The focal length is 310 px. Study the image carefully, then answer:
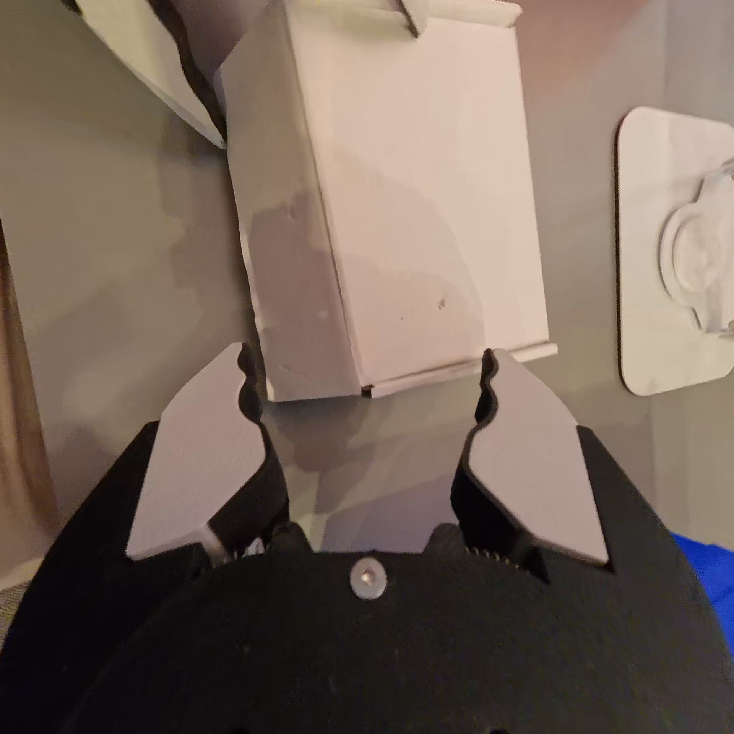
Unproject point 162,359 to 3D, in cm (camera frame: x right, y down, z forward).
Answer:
(-9.9, -0.3, 14.9)

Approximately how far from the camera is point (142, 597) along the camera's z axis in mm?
50

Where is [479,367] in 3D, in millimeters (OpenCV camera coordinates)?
(52, 0, 142)

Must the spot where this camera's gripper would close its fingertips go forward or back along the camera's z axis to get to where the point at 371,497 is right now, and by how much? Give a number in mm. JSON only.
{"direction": "forward", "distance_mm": 46}

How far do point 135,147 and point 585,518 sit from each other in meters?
0.213

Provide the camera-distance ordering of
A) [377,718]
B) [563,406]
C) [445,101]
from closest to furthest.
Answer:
[377,718], [563,406], [445,101]

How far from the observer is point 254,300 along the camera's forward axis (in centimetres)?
15.4

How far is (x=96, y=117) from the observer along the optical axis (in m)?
0.135

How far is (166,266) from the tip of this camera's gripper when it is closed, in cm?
10.3

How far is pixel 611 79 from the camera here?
0.231 m

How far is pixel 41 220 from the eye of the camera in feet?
0.428

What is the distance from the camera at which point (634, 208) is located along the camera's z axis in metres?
0.243

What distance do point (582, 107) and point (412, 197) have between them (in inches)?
8.15

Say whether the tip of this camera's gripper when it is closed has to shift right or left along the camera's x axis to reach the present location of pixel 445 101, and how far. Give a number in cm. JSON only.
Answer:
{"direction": "right", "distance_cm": 3.2}

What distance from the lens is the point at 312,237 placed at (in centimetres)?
12.1

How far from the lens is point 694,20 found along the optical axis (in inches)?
10.08

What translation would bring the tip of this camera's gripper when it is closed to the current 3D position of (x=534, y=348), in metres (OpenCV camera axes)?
(0.081, 0.001, 0.007)

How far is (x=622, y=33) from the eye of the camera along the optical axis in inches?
9.12

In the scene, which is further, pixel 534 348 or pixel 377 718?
pixel 534 348

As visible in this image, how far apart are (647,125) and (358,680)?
0.377 m

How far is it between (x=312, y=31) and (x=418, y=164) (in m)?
0.057

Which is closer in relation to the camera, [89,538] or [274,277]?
[89,538]

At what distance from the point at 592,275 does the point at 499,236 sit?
149 millimetres

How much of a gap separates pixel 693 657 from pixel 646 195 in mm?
323

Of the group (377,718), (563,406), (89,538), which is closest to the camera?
(377,718)

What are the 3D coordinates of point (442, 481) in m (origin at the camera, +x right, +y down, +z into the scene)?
(0.050, 0.077, 0.206)

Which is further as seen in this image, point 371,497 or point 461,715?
point 371,497
